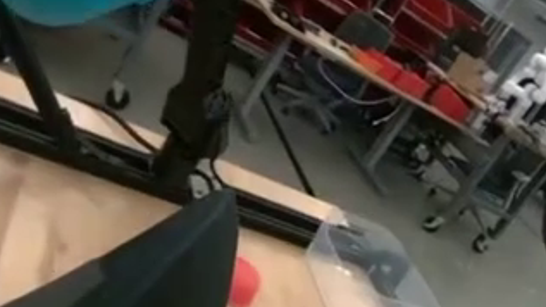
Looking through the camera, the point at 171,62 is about 145.4 inches away.
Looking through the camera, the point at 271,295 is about 28.0 inches away.
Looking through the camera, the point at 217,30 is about 24.7 inches away.
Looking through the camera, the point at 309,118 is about 166.5 inches away.
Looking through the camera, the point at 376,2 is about 171.2 inches away.
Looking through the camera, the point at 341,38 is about 152.9 inches away.
